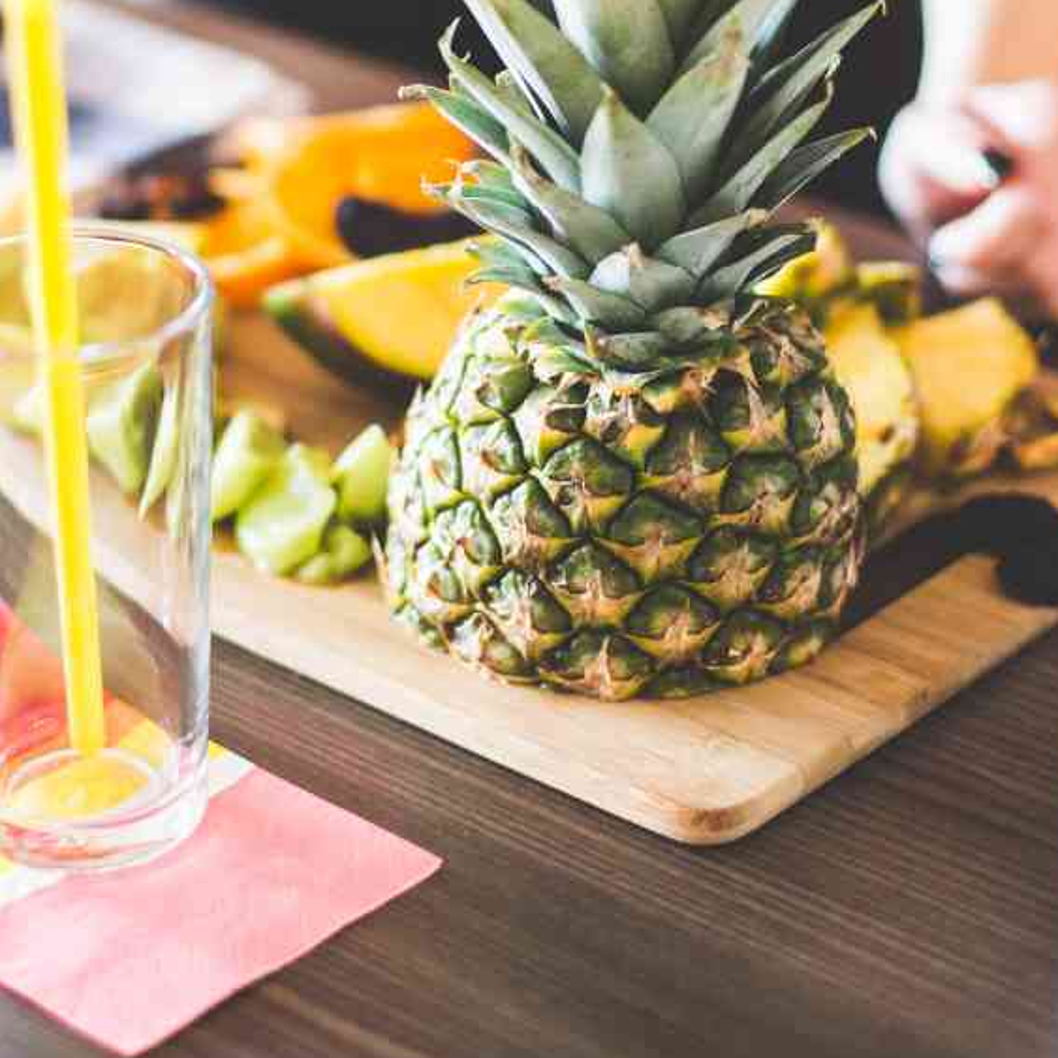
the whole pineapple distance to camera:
83.1 cm
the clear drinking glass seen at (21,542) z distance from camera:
80.6 cm
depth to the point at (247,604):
91.3 cm
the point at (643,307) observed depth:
85.0 cm
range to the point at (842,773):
86.4 cm
